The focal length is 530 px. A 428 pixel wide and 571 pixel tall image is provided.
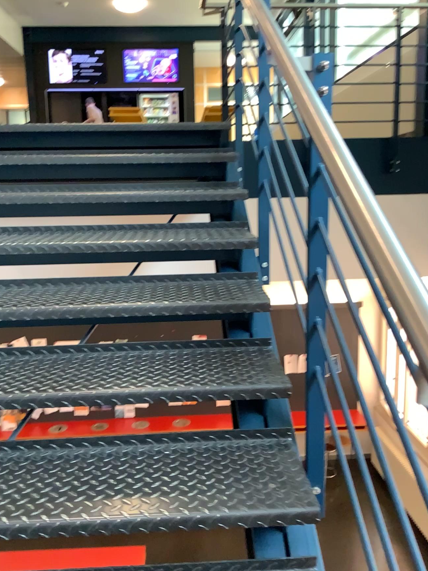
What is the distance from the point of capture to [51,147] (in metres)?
2.70

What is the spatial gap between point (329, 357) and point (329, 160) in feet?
2.44

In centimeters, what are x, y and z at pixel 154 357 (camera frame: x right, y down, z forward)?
(-19, 22, 164)

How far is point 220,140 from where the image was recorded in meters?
2.68

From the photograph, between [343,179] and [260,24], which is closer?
[343,179]

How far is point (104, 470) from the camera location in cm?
133

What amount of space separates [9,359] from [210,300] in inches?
25.8

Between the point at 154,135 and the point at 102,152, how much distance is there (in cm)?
29

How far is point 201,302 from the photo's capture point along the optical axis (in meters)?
1.73

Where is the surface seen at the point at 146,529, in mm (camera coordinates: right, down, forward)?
(-148, 536, 1172)

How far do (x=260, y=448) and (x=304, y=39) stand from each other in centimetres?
319

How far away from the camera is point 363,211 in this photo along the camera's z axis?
2.14 feet

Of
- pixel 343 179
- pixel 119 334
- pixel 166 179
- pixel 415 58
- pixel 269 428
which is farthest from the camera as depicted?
pixel 415 58

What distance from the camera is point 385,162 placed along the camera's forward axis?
421 centimetres

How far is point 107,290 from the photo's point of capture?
1.77 metres

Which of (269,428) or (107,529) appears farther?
(269,428)

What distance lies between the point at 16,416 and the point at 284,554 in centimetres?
81

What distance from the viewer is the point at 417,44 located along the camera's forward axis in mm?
4164

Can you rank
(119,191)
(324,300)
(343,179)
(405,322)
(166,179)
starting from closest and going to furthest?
(405,322), (343,179), (324,300), (119,191), (166,179)

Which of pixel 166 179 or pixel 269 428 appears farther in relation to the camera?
pixel 166 179

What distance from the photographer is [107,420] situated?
150cm

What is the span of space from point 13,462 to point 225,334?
30.3 inches

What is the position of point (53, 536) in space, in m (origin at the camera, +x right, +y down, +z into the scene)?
(-0.35, 0.55, 1.17)
